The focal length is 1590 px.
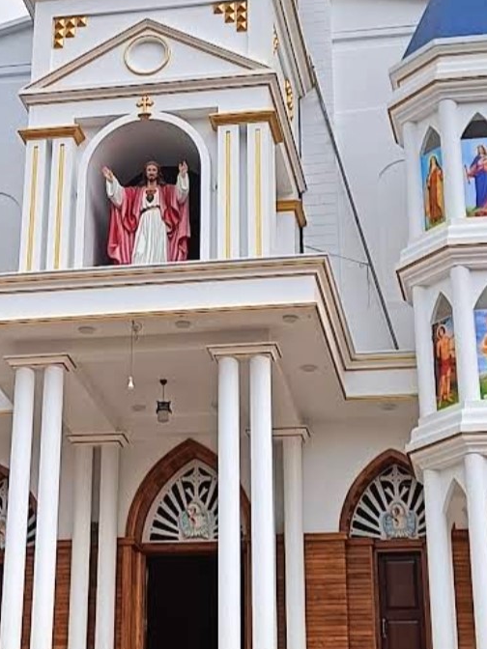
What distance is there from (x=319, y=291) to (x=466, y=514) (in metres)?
3.51

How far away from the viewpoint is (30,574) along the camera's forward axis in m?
21.9

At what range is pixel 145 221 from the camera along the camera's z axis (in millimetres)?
20499

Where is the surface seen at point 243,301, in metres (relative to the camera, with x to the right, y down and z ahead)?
(-0.01, -0.26, 18.08)

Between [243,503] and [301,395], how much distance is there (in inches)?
67.9

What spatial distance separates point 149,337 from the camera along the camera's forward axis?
18838 millimetres

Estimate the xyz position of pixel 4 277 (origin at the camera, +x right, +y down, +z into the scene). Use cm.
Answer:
(-278, -55, 1843)

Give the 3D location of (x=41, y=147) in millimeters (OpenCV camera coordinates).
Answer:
(-2662, -2333, 20801)

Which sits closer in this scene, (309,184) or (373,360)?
(373,360)

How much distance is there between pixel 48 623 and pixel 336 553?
4592mm

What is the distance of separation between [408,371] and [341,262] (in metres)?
3.63

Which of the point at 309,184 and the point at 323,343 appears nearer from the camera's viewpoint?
the point at 323,343

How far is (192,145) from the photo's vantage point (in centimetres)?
2117

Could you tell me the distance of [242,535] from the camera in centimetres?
2104

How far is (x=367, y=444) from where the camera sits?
2108 cm

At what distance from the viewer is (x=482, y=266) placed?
1975 cm

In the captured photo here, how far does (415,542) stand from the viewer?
68.4 feet

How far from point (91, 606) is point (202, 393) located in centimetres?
323

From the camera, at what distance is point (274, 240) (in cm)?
2163

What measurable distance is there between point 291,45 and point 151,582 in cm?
801
